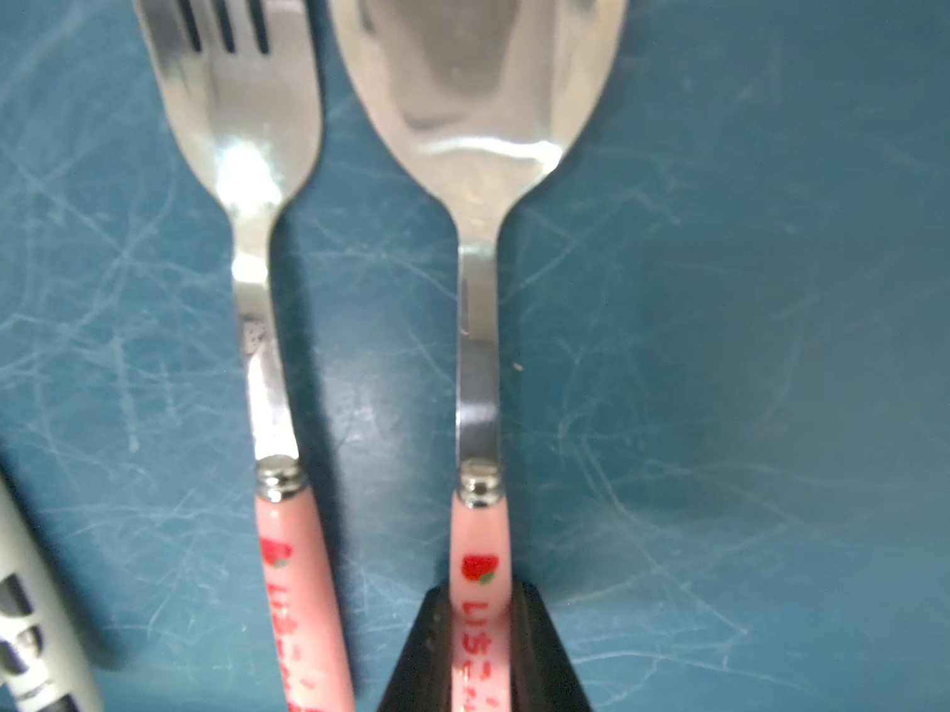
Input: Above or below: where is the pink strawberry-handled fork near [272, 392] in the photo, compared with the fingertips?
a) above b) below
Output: a) above
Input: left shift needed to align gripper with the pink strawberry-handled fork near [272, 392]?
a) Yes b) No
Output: a) Yes
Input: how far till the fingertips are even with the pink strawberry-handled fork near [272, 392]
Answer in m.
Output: 0.006 m
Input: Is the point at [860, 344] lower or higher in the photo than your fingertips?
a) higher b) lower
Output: a) higher
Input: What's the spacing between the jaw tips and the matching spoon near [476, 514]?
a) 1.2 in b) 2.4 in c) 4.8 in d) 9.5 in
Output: a) 1.2 in
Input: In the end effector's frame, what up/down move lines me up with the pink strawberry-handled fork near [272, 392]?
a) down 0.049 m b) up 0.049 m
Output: b) up 0.049 m
